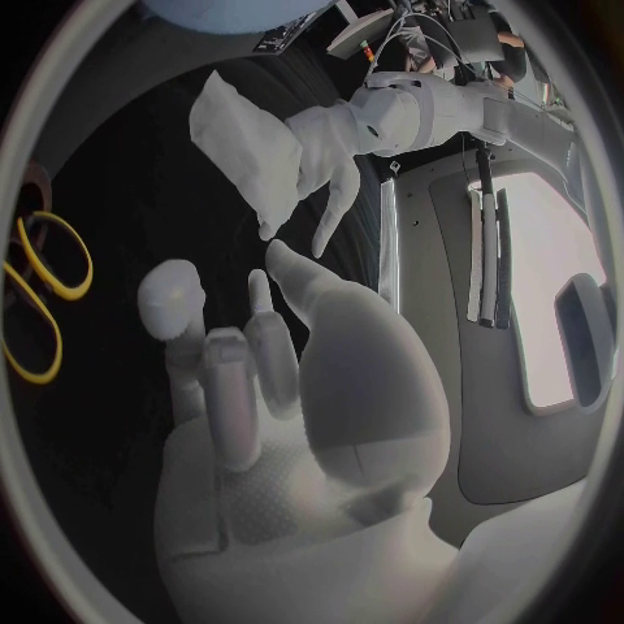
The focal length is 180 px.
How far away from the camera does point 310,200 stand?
0.942 meters

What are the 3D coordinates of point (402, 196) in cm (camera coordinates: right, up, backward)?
(131.1, 126.6, -199.9)

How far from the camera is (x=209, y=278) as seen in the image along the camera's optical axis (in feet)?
1.685

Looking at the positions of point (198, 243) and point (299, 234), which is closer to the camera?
point (198, 243)

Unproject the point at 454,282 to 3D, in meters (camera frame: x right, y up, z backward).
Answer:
(1.293, 0.202, -1.204)

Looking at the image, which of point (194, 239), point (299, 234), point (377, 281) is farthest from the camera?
point (377, 281)

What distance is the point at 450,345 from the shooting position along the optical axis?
1084 millimetres

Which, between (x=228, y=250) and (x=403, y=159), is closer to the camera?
(x=228, y=250)

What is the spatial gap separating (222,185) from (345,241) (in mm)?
935

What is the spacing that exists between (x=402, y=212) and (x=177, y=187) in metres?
2.332

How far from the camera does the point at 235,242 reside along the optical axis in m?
0.589

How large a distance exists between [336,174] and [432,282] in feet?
5.381

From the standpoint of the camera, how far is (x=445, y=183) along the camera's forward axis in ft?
5.111

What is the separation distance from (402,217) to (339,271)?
55.55 inches

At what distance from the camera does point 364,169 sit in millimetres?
1826

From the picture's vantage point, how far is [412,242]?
1668 mm

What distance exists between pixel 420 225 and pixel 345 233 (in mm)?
1126

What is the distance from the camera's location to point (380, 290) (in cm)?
172.2

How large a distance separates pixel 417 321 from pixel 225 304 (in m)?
1.493

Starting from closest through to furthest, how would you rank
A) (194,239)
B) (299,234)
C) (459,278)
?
(194,239)
(299,234)
(459,278)

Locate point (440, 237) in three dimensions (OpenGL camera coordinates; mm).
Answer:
(1373, 615, -1434)

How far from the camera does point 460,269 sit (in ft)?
3.888

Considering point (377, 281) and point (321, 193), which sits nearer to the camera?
point (321, 193)
